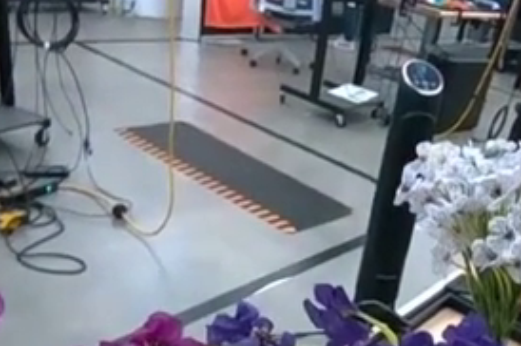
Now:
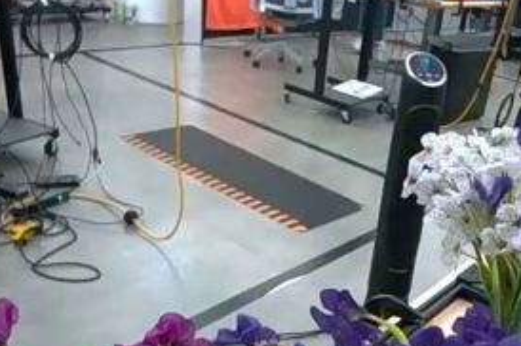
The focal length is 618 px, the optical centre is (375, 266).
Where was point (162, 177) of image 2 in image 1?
[153, 172]
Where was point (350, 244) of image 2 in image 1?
[339, 248]
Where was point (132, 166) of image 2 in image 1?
[123, 159]
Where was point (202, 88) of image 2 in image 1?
[198, 85]
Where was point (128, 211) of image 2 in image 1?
[117, 205]
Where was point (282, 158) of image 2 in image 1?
[275, 159]
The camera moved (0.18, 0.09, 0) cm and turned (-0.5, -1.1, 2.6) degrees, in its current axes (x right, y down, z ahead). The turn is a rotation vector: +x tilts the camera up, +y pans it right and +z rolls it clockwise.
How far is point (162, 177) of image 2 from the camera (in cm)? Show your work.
Match in image 1: (153, 172)
Lens distortion: small
With the camera's turn undone = (153, 172) rotated by (0.5, 1.1, -2.6) degrees = (162, 177)
Disparity in x = 162 − 162 = 0 px, too small to triangulate
Depth by eye ≈ 322.5 cm
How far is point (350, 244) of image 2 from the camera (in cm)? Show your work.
Match in image 1: (339, 248)
Lens distortion: small
With the camera's turn undone = (339, 248) rotated by (0.5, 1.1, -2.6) degrees = (350, 244)
Disparity in x = 350 − 350 = 0 px, too small to triangulate
Depth by eye ≈ 284.6 cm
